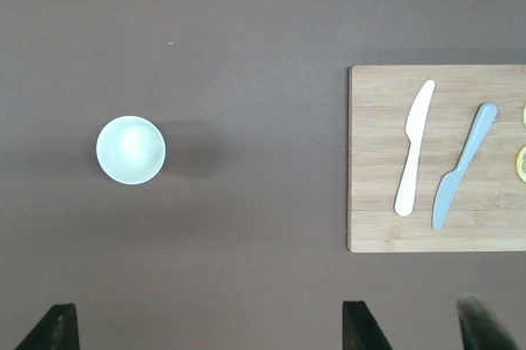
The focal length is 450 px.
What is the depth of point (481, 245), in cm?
57.0
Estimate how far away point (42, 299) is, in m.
0.588
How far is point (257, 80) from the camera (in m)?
0.571
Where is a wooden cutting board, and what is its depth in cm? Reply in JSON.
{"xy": [497, 212], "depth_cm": 56.7}
